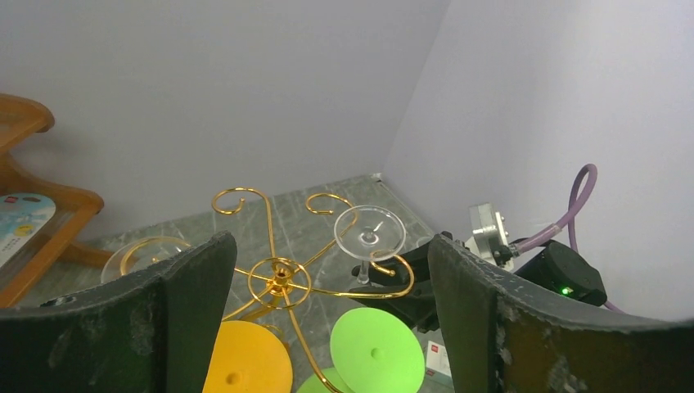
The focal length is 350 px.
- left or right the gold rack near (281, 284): Left.
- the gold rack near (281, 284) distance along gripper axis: 2.3 in.
